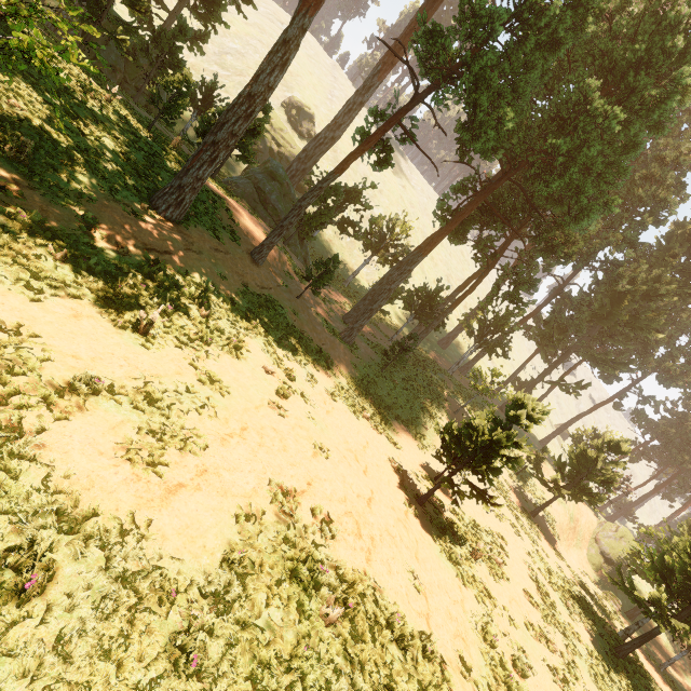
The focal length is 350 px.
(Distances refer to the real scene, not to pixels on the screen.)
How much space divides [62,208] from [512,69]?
739 inches

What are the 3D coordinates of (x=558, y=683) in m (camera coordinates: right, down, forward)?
(6.87, 10.91, 11.13)

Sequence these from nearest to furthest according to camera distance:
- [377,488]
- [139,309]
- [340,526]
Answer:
[340,526] → [139,309] → [377,488]

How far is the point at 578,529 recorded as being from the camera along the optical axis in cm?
3397

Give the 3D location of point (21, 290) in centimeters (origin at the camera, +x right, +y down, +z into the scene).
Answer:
(-662, -111, 705)

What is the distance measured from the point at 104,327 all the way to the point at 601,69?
87.1ft

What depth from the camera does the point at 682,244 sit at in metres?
35.4

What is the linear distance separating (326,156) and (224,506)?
54.2m

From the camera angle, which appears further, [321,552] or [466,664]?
[466,664]

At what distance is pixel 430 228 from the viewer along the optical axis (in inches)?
2867

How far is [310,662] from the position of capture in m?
4.96

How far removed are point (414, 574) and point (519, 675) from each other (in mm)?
4615

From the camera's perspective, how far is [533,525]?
24.7 metres

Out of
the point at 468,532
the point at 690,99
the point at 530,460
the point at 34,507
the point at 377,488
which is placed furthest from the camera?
the point at 530,460

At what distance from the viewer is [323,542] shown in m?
7.24

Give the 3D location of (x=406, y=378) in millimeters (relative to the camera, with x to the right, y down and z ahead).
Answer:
(4820, 2602, 27297)

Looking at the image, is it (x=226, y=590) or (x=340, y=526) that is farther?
(x=340, y=526)

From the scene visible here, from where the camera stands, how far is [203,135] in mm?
19469

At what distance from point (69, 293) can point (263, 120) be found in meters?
19.8

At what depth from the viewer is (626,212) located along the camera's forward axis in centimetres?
3297

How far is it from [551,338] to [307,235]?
2751 cm

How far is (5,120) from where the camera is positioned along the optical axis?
9961 mm
